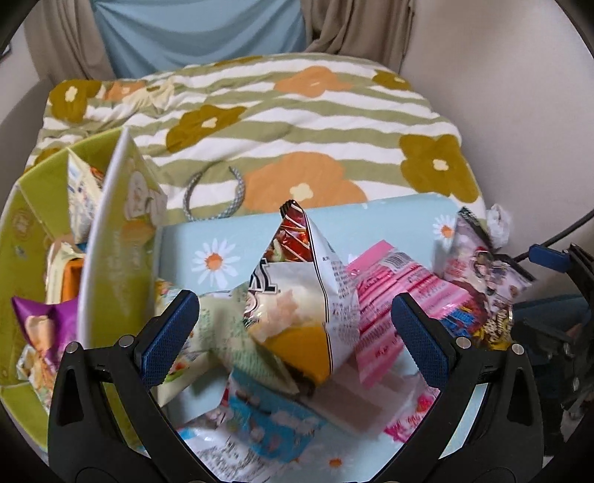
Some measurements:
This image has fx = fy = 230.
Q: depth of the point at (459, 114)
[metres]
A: 0.703
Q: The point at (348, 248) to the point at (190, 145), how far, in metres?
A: 0.517
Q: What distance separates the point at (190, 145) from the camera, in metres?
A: 0.544
